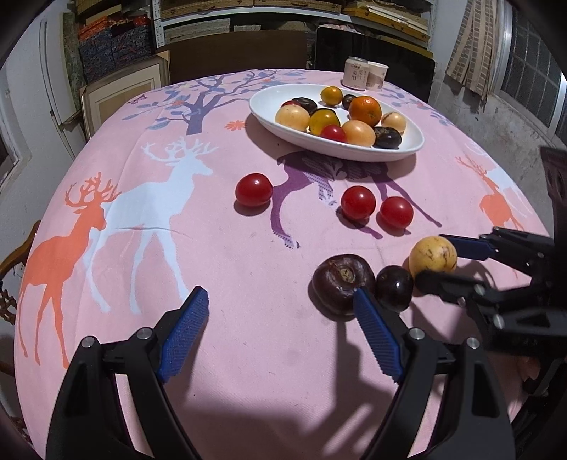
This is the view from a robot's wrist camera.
- Is it the pink cloth seen at (220, 255) or the spot at (458, 283) that's farther from the camera?
- The pink cloth seen at (220, 255)
- Which object lies further away from the lens, the spot at (308, 206) or the spot at (433, 88)?
- The spot at (433, 88)
- camera to the spot at (326, 397) distance pls
Give it in mm.
- 100 millimeters
- How much farther from the camera is the spot at (437, 335) than the spot at (273, 400) in mm?
- 21 millimeters
- Next, the distance between the spot at (308, 206) and the pink cloth seen at (220, 255). Give it in mm.
- 87 millimeters
- Estimate depth: the spot at (289, 224). Give it in mm.
- 178 millimeters
- Roughly how far is the spot at (273, 400) from the spot at (458, 283) in the actual scene in mm?
- 132 millimeters
